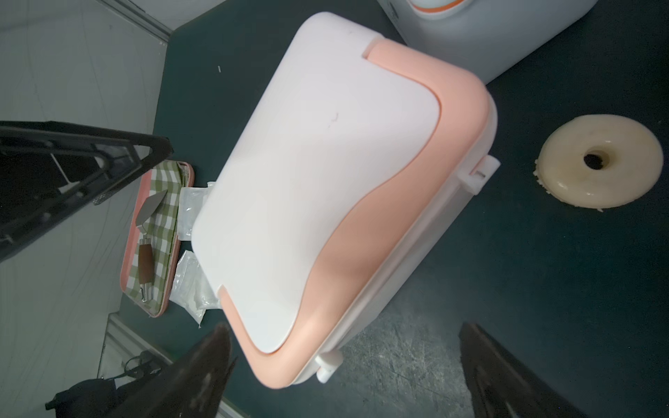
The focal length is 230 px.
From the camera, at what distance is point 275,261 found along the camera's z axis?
6.16 inches

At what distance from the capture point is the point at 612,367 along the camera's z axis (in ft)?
0.59

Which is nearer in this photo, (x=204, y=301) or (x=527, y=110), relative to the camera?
(x=527, y=110)

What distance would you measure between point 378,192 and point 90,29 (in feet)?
2.71

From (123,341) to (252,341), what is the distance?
0.64m

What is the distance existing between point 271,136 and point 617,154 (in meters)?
0.26

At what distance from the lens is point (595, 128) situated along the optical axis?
0.18 meters

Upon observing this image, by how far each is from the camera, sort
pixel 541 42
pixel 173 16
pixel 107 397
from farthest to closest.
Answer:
pixel 173 16 > pixel 107 397 > pixel 541 42

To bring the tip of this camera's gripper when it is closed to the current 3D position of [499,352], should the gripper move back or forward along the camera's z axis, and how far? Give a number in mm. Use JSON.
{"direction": "back", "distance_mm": 21}

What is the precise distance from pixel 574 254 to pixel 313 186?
22.9 centimetres

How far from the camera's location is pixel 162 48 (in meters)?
0.67

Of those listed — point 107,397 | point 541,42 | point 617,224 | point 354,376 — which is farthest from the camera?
point 107,397

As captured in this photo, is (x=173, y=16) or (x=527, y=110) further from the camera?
(x=173, y=16)

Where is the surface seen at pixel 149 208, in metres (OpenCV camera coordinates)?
(-0.439, 0.008, 0.538)

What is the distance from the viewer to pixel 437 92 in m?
0.12

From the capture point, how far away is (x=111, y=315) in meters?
0.60

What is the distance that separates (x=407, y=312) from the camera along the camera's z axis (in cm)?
25.9

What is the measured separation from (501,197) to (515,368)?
20.3 centimetres

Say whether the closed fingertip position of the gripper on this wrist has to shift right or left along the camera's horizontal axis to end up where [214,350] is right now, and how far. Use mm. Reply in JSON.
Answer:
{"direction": "left", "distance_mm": 49}

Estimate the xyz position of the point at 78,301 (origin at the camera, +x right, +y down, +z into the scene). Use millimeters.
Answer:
(-615, 210, 549)

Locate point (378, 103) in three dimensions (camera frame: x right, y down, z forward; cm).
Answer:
(2.2, -5.3, 13.3)

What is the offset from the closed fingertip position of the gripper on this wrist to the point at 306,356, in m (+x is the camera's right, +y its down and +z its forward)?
(-0.021, 0.035, 0.046)

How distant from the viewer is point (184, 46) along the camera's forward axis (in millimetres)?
625

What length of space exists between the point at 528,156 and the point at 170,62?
0.85m

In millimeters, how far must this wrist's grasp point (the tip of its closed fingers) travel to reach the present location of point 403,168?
80

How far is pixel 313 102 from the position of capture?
0.16 m
